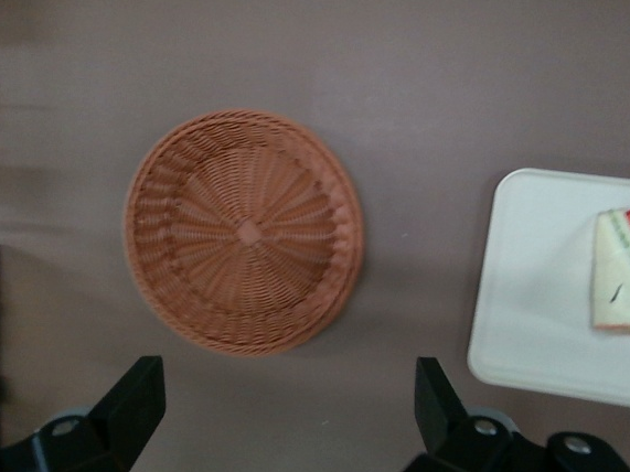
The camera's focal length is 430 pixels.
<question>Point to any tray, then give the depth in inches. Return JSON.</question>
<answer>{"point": [542, 297], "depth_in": 20.2}</answer>
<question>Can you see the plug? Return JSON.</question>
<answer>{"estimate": false}</answer>
